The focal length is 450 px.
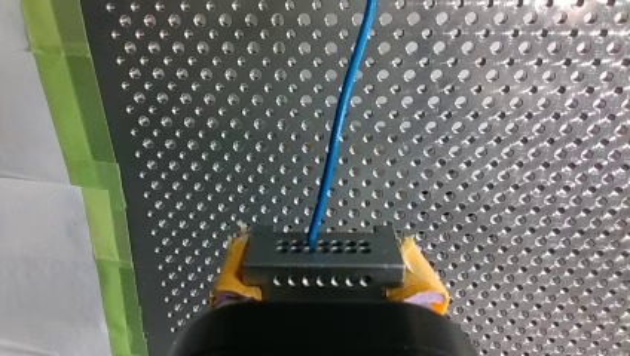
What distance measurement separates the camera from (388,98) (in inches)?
13.74

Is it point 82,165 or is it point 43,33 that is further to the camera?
point 82,165

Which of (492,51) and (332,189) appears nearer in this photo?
(492,51)

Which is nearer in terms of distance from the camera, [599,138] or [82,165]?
[599,138]

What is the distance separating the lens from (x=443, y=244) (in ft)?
1.309

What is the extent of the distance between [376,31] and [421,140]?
0.092 meters

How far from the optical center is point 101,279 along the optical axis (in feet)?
1.519

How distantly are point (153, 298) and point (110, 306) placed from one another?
52 mm

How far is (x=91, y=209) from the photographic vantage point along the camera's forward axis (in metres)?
0.428

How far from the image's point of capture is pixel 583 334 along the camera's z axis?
423mm

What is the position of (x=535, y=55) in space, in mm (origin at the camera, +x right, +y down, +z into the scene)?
(158, -97, 324)

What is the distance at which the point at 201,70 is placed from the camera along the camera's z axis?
0.357m

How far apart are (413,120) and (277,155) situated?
11.6cm

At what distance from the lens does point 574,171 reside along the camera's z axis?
14.06 inches

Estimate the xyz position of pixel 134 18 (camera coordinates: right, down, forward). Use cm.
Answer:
(-14.0, -13.2, 34.5)

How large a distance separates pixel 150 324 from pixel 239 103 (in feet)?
0.889

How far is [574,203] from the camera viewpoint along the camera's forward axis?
1.209 feet

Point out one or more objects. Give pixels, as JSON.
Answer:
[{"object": "connector", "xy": [323, 257]}]
